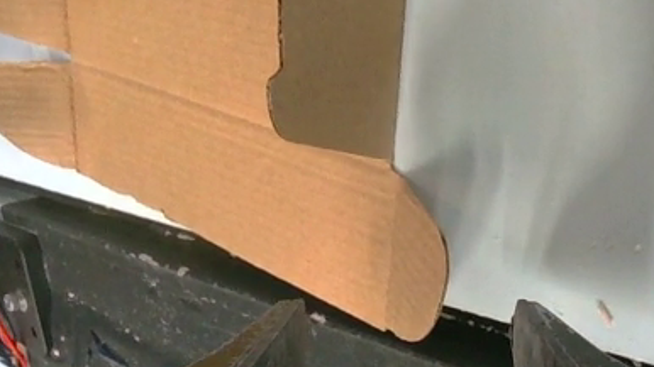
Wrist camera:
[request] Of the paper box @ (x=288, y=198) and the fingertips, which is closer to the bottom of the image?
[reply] The fingertips
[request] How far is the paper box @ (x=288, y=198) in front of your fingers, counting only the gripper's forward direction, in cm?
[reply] Roughly 6.1 centimetres
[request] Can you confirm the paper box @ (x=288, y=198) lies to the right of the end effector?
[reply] No
